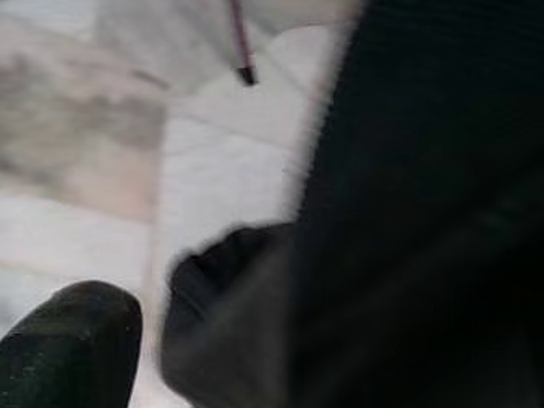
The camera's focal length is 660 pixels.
From the viewpoint of this photo, the surface at column 165, row 114 is 41.2 inches away.
The camera sees the surface at column 193, row 177 at a depth of 38.6 inches.
A straight line from the surface at column 162, row 185 to the surface at column 122, row 381 would be 34.8 inches long.
The Euclidean distance from the surface at column 165, row 114 to the surface at column 251, row 54 measures 8.4 inches.
